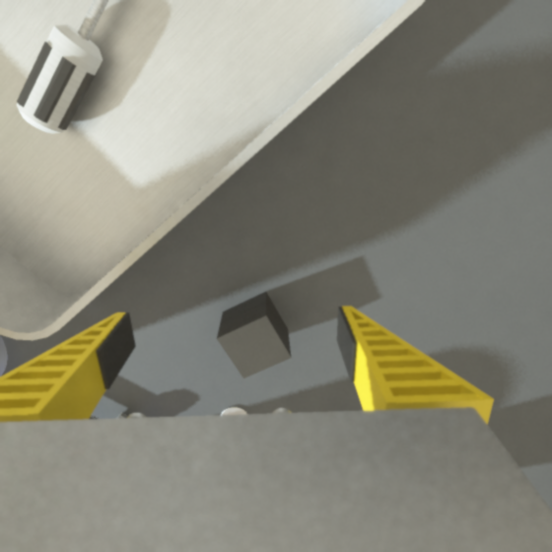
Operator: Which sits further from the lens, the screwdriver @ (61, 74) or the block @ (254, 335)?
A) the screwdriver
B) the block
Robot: B
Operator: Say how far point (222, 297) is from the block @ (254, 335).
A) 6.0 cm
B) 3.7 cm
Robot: B
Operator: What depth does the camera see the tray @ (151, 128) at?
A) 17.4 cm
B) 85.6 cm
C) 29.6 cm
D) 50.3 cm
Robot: A
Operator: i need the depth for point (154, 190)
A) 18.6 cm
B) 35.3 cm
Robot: A
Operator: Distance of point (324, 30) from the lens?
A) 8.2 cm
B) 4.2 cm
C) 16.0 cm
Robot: C
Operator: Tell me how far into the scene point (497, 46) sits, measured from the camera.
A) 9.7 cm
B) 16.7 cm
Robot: B
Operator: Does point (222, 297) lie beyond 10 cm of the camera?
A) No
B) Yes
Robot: B
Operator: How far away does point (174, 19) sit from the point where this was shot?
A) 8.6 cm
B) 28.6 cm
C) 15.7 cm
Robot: C
